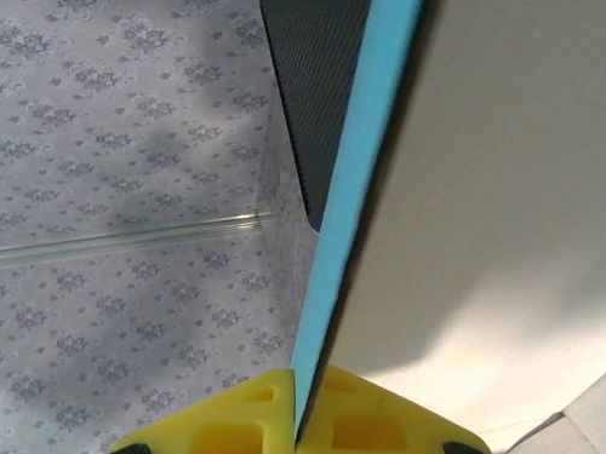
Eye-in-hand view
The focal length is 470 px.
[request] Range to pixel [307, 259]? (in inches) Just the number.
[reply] 24
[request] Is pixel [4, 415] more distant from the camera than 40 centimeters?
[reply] yep
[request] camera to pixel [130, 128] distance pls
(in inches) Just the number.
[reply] 26
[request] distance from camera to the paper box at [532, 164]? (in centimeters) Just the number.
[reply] 10
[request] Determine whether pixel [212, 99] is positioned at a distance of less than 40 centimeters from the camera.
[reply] nope
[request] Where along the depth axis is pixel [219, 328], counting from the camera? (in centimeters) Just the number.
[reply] 84
